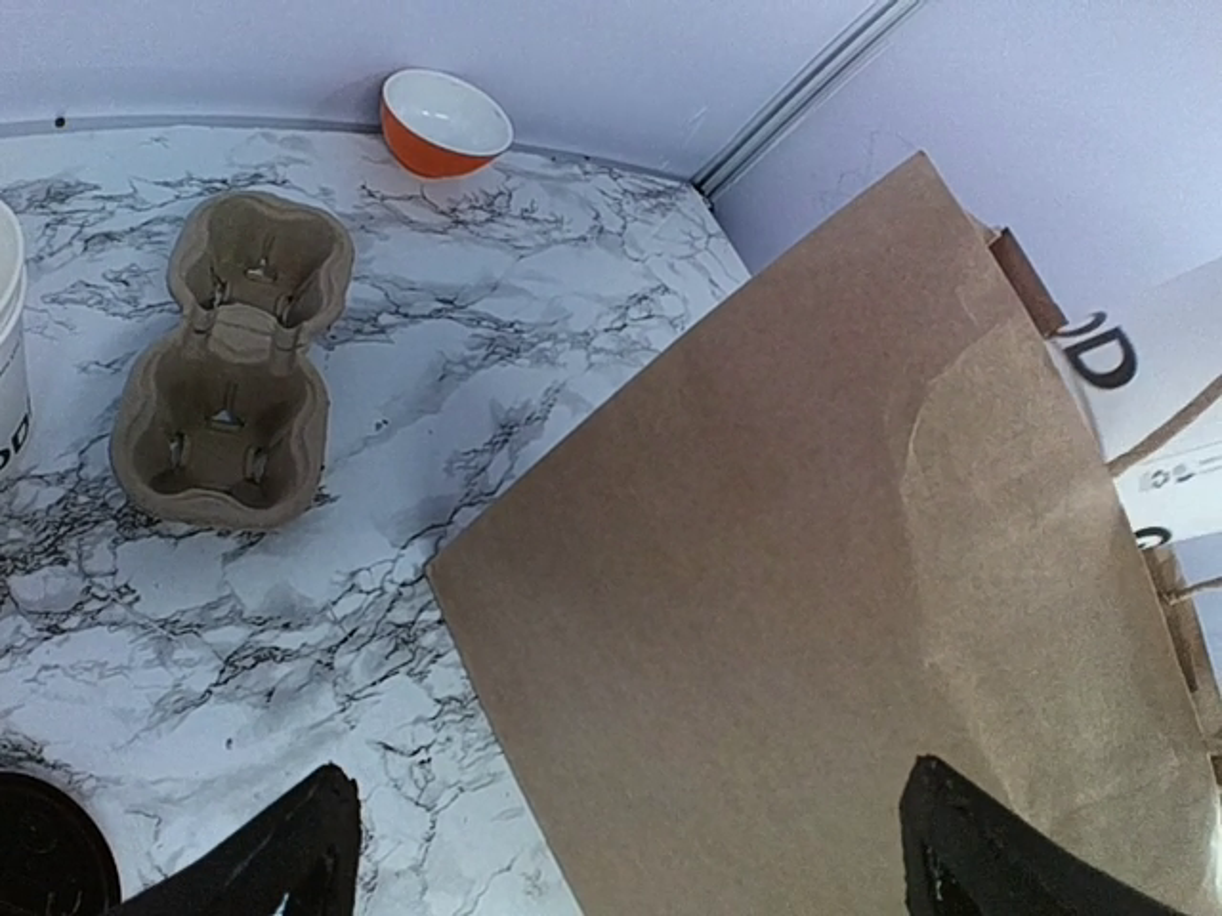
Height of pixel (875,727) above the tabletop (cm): 22.1
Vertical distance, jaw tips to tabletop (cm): 23.9
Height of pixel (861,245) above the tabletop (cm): 28.2
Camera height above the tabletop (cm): 32.7
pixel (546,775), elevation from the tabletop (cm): 3.3
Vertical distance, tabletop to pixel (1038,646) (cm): 27.5
